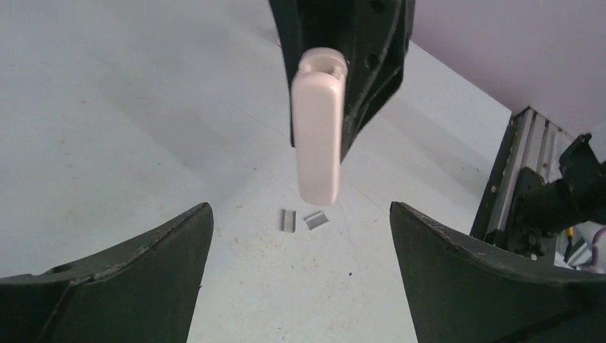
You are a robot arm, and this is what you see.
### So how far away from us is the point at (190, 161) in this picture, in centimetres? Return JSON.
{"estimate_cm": 34.2}

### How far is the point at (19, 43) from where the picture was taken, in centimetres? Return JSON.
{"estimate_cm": 35.9}

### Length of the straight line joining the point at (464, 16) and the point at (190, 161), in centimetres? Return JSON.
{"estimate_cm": 62.1}

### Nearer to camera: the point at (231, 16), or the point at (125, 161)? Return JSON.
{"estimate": "point at (125, 161)"}

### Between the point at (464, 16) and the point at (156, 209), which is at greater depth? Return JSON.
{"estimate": "point at (464, 16)"}

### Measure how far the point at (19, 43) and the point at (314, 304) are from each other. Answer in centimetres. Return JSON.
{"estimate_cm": 44.8}

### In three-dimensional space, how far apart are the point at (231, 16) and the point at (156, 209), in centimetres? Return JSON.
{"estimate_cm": 36.7}

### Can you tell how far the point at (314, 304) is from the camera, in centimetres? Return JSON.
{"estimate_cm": 29.8}

